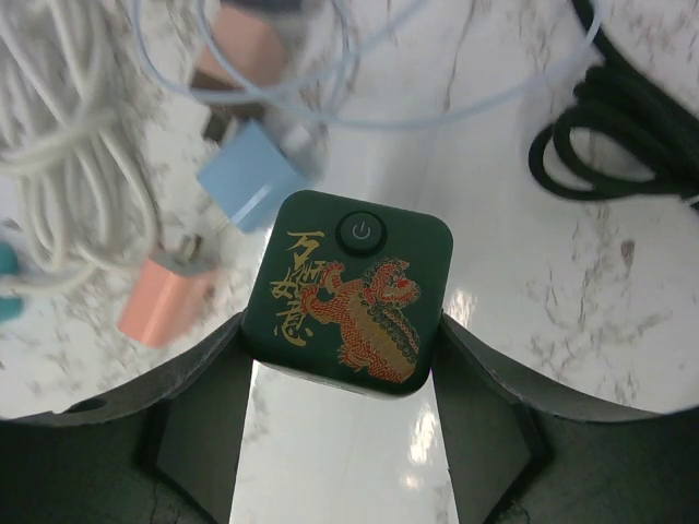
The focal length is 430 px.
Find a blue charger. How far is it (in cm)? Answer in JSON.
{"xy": [248, 179], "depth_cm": 21.2}
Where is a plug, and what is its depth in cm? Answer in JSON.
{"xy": [176, 281], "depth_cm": 21.0}
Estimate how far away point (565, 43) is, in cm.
21.1
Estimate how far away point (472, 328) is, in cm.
23.5
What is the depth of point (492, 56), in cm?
21.6
